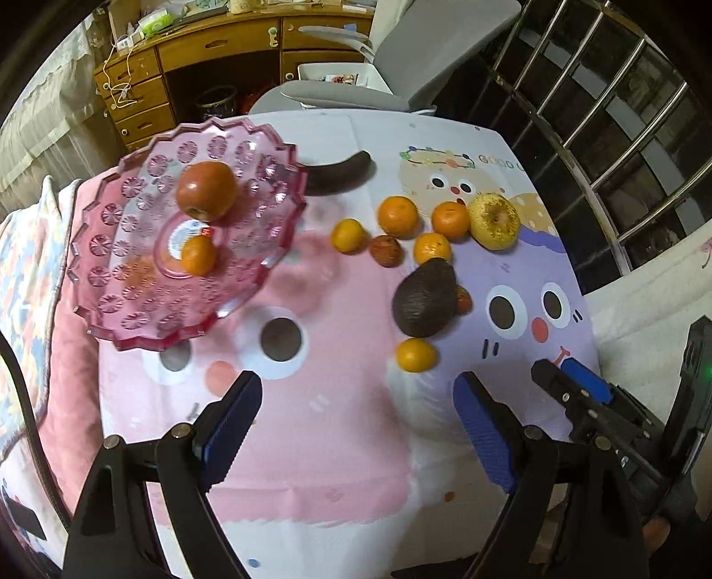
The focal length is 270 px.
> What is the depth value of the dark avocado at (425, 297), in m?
Somewhere near 0.227 m.
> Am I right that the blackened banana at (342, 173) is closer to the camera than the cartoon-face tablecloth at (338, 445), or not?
no
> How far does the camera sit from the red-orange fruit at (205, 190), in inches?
The camera is 8.7 in from the red-orange fruit at (205, 190).
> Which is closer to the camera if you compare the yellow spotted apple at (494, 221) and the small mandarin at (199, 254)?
The small mandarin.
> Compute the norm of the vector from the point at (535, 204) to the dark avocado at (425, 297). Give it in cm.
Roughly 33.4 cm.
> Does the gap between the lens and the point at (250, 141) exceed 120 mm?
yes
